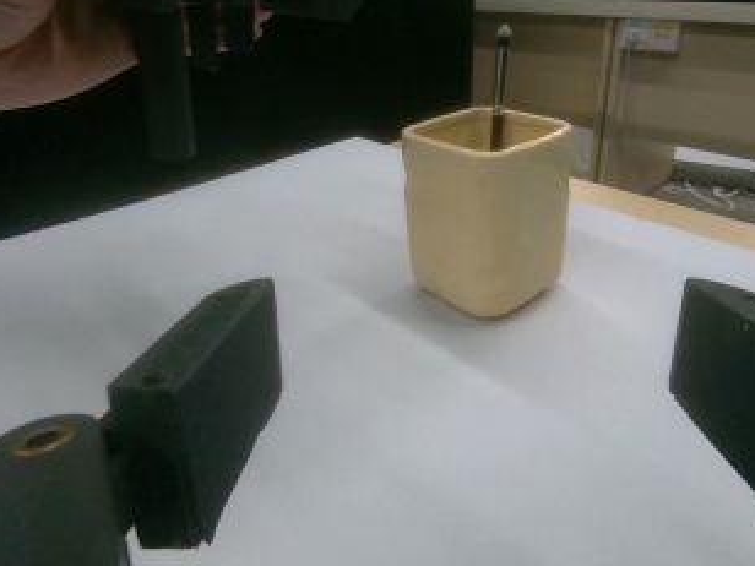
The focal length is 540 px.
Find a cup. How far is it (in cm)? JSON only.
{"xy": [486, 197], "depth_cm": 28.9}
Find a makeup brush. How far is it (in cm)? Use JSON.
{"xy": [496, 113], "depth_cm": 35.6}
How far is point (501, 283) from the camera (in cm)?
31.9
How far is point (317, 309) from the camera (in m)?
0.358
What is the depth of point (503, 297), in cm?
32.4
